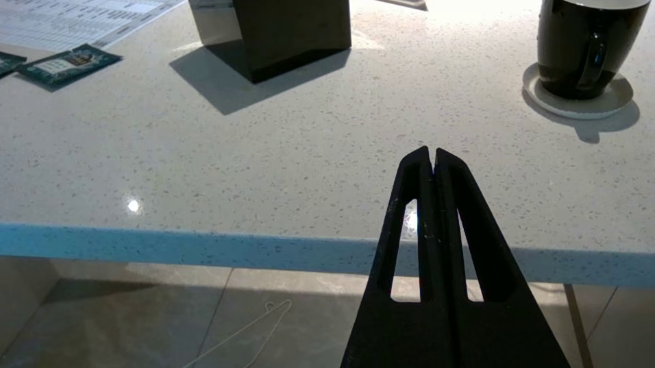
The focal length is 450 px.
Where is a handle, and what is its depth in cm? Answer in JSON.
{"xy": [595, 48], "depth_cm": 38.8}
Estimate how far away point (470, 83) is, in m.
0.483
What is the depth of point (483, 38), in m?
0.568
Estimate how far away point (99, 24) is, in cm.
61.1
